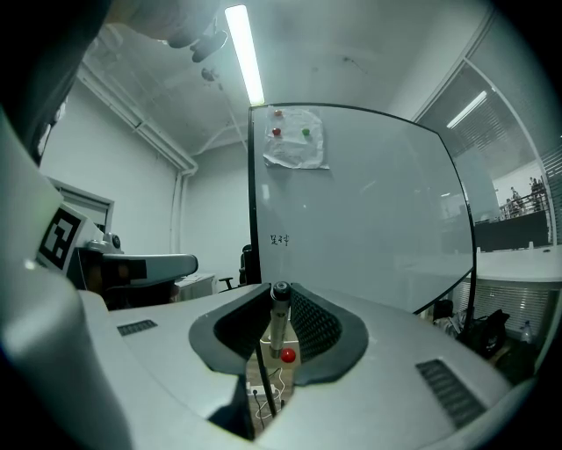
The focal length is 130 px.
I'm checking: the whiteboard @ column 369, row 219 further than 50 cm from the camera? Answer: no
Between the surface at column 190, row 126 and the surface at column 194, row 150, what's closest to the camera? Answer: surface at column 190, row 126
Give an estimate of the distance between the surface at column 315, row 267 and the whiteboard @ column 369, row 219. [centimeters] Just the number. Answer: 22.2
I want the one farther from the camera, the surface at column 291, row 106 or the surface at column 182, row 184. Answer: surface at column 182, row 184
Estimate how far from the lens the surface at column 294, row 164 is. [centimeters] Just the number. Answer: 38.5
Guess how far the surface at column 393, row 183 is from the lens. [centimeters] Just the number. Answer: 38.6
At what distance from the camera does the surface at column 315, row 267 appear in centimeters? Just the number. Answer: 34.1
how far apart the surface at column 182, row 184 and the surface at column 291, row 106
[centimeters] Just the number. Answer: 287.9
